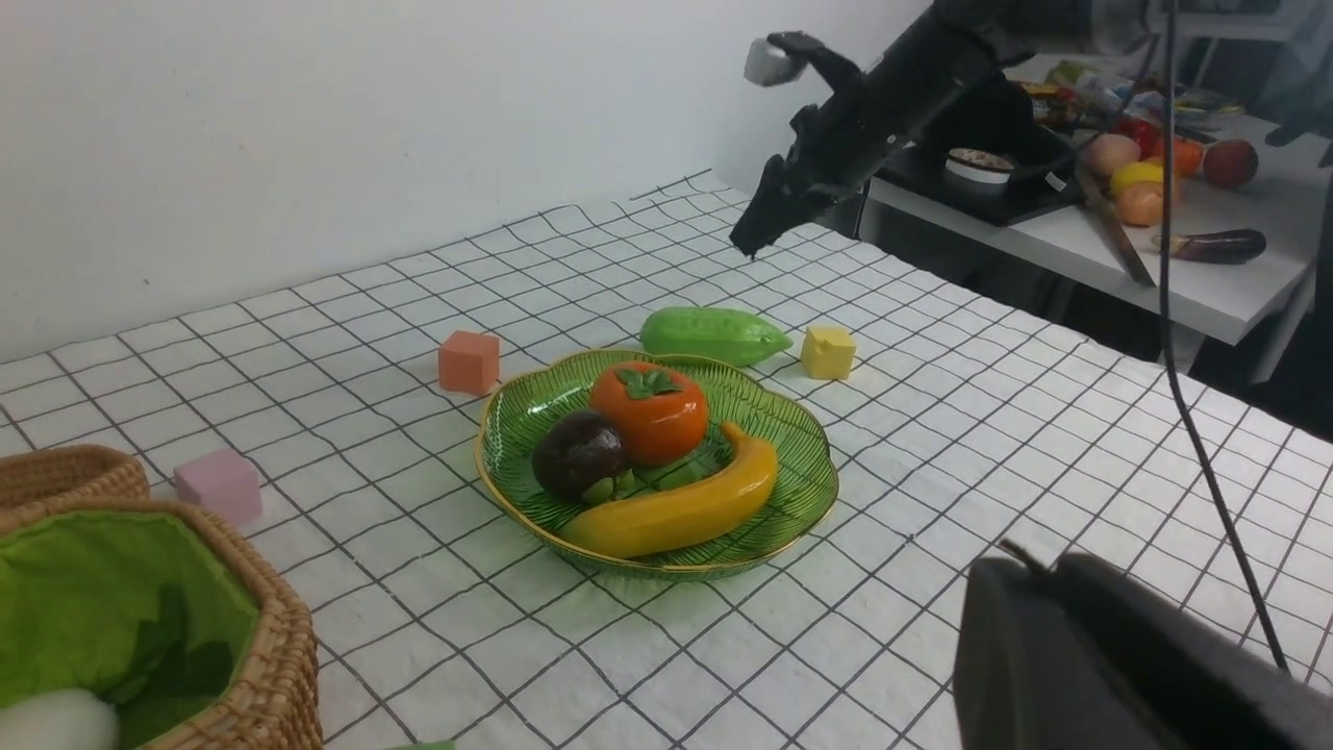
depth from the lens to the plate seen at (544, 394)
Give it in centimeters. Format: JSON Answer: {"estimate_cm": 70.7}
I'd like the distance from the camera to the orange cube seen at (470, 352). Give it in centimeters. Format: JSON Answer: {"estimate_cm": 71.7}
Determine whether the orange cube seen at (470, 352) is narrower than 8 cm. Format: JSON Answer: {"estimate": true}
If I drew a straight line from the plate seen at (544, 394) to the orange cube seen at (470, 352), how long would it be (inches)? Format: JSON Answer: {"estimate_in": 2.6}
